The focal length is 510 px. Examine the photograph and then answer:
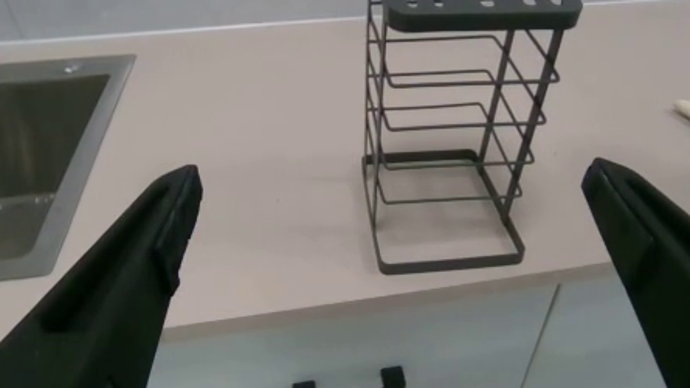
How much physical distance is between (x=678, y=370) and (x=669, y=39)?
87.7 centimetres

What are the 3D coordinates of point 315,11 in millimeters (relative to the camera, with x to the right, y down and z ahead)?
(-48, -301, 846)

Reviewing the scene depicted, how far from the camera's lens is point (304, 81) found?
666 millimetres

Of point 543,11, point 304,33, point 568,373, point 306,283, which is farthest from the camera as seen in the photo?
point 304,33

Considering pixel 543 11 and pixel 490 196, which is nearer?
pixel 543 11

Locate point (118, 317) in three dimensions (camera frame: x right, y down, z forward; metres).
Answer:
(-0.037, 0.020, 0.083)

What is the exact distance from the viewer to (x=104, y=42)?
788 millimetres

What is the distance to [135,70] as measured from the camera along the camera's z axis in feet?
2.30

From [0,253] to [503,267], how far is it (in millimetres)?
634

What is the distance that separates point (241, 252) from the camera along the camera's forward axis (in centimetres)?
41.0

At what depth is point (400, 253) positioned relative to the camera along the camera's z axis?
40.3 cm

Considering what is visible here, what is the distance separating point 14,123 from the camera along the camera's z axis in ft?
2.29

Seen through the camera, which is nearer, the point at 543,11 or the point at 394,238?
the point at 543,11

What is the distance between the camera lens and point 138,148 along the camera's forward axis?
0.54 metres

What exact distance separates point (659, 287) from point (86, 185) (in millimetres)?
499

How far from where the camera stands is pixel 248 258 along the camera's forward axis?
1.324 ft

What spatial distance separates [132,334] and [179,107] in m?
0.56

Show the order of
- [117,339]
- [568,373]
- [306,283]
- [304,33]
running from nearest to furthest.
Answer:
[117,339], [306,283], [568,373], [304,33]

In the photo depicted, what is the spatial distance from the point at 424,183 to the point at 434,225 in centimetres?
5.9

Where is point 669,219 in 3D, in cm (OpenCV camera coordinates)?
(6.7, 0.5, 10.1)

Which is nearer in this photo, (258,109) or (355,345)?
(355,345)

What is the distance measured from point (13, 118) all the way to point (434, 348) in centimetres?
63.0

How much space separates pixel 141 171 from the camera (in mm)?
506
